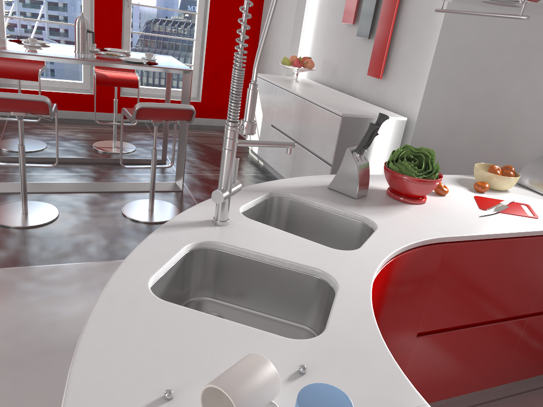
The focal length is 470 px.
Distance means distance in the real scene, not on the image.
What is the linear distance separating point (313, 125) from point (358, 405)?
3.22 m

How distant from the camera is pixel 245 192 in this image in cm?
168

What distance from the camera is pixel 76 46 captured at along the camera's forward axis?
11.6 feet

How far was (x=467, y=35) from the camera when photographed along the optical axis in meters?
2.99

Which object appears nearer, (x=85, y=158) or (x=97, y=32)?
(x=85, y=158)

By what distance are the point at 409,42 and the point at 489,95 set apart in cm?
115

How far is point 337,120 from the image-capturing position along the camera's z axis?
353 cm

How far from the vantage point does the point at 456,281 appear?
1.69m

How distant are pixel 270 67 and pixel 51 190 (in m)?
3.17

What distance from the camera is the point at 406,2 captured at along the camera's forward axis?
380 cm

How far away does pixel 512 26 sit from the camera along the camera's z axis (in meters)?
2.69

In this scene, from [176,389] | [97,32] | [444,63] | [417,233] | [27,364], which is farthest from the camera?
[97,32]

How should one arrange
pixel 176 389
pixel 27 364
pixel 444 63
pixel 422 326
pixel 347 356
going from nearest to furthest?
pixel 176 389, pixel 347 356, pixel 422 326, pixel 27 364, pixel 444 63

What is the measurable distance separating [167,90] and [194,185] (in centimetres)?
92

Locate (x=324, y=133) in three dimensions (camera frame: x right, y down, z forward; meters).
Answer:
(0.42, -0.55, 3.71)

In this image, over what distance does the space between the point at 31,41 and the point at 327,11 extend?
289 cm

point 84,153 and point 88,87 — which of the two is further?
point 88,87

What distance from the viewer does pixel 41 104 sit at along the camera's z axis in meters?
2.74

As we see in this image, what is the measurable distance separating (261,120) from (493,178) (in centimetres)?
302

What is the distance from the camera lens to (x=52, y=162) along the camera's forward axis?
412cm

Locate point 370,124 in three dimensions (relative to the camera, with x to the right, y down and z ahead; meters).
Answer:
(0.36, -0.29, 1.70)

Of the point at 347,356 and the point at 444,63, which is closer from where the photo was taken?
the point at 347,356

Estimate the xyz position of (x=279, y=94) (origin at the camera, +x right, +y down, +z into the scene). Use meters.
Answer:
(0.07, -1.03, 4.44)
